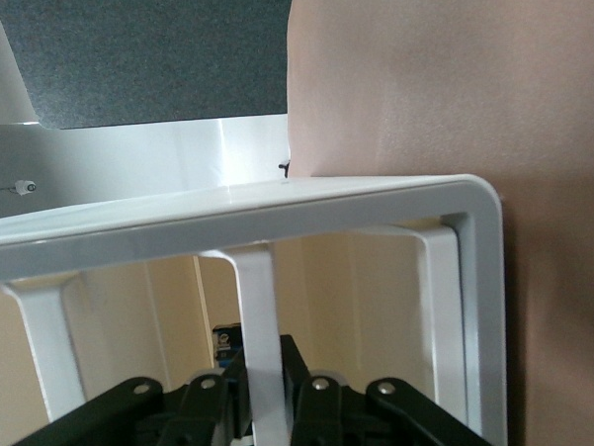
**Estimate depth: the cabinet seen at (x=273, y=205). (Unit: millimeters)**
117 millimeters

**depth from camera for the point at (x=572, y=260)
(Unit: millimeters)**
116 millimeters

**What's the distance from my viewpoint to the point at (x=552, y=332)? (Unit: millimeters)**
127 millimeters

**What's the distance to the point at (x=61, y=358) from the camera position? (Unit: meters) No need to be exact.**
0.12 meters

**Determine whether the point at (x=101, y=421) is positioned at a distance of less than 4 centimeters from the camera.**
no

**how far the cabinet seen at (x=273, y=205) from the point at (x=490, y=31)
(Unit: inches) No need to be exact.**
4 inches

